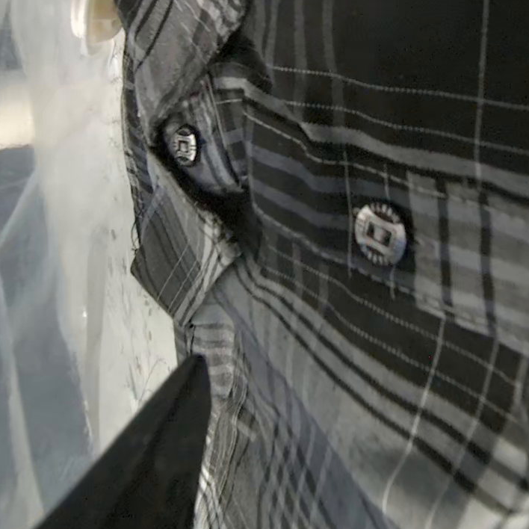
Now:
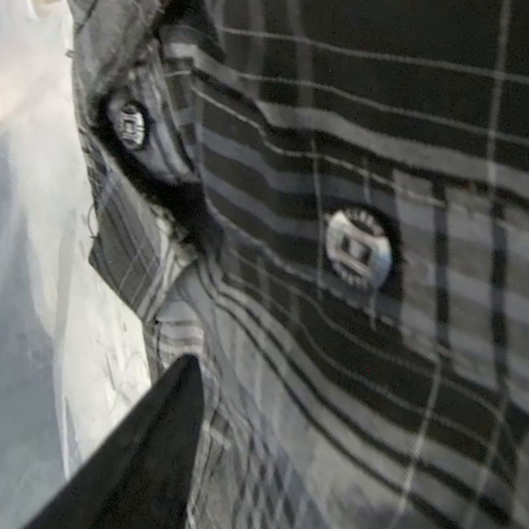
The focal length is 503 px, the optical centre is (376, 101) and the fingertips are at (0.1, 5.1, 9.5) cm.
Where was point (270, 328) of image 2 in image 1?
[301, 311]
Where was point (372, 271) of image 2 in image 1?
[391, 250]
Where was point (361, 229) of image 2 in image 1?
[382, 218]
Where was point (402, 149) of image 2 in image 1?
[412, 156]
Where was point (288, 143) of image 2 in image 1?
[325, 154]
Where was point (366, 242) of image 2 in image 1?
[387, 228]
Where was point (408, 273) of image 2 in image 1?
[419, 251]
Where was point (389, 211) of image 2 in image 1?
[404, 203]
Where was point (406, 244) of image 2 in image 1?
[416, 228]
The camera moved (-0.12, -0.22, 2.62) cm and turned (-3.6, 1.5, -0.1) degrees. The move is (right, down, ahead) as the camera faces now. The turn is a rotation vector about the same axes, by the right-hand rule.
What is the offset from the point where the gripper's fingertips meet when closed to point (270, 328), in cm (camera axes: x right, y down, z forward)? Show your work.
Match in image 1: (301, 311)
Lens distortion: small
With the camera's turn undone = (301, 311) rotated by (3.6, -1.5, 0.1) degrees = (289, 275)
Shift in y = 275 - 328 = -53 px
Pixels from centre = 275 - 101 = 174 px
Depth = (focal length * move down - pixels from centre * move ahead) / shift = (503 * (-0.22) - 174 * 2.62) / (-53) = (-110.66 - 455.88) / (-53) = -566.54 / (-53) = 10.7 cm
Right of the camera ~ -2.3 cm
Down from the camera ~ 4.5 cm
Offset = (right, down, depth) - fingertips = (-2.3, 4.5, 10.7) - (0.1, 5.1, 9.5) = (-2.4, -0.6, 1.2) cm
Between the fingers? maybe
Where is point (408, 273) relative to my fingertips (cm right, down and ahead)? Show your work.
Match in image 1: (419, 251)
Lens distortion: small
With the camera's turn undone = (419, 251) rotated by (3.6, -1.5, 0.1) degrees = (405, 217)
Shift in y = 217 - 273 = -56 px
Pixels from centre = 217 - 101 = 116 px
Depth = (focal length * move down - pixels from centre * move ahead) / shift = (503 * (-0.22) - 116 * 2.62) / (-56) = (-110.66 - 303.92) / (-56) = -414.58 / (-56) = 7.4 cm
Right of the camera = (x - centre x) * depth / focal length = (408 - 376) * 7.4 / 503 = 0.5 cm
Down from the camera = (y - centre y) * depth / focal length = (273 - 101) * 7.4 / 503 = 2.5 cm
Offset = (right, down, depth) - fingertips = (0.5, 2.5, 7.4) - (0.1, 5.1, 9.5) = (0.4, -2.6, -2.1) cm
Between the fingers? no
